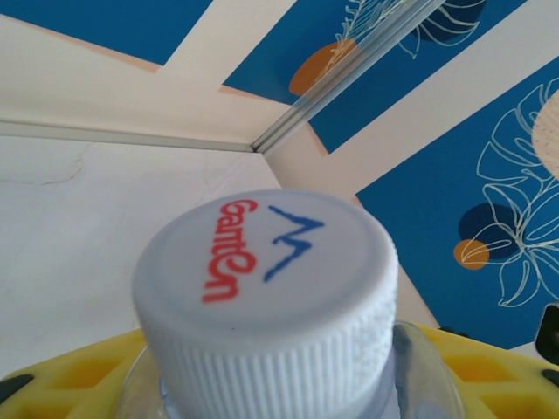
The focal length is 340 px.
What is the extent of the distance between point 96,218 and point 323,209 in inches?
16.04

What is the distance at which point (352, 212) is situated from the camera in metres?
0.079

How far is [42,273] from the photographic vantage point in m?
0.337

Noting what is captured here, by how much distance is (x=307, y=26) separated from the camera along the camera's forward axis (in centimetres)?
56.5

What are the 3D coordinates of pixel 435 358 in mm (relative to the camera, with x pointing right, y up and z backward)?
(31, -30, -68)

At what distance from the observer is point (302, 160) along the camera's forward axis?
0.834 m

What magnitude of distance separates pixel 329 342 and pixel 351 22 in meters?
0.683

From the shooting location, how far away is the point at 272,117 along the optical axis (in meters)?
0.793

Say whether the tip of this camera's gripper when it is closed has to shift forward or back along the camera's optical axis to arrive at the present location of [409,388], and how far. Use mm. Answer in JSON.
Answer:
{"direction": "back", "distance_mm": 20}

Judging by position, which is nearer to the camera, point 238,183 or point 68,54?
point 68,54

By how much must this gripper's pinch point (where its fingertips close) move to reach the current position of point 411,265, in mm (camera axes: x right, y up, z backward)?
(279, -86, -635)

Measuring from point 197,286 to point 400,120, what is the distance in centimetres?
73.3

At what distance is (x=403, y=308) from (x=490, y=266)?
19.5 cm

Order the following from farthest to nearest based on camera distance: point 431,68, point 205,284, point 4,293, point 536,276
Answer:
point 431,68 → point 536,276 → point 4,293 → point 205,284

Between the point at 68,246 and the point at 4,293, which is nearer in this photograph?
the point at 4,293

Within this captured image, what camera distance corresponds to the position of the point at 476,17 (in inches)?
24.77

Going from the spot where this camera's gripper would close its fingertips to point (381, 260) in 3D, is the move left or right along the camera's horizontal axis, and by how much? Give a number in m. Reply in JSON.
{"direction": "right", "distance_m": 0.018}

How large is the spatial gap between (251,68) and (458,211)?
480mm

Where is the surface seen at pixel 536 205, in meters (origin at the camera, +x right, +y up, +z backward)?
(0.461, 0.006, -0.610)

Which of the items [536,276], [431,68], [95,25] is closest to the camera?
[95,25]

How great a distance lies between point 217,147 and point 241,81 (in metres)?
0.166

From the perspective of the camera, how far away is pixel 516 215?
628 millimetres

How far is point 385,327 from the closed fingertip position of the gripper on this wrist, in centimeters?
3.5

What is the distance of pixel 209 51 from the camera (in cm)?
49.3

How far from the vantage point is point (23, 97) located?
1.306 feet

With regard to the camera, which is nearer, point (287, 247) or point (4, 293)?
point (287, 247)

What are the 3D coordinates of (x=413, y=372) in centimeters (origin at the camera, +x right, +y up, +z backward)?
(2.8, -3.4, -7.1)
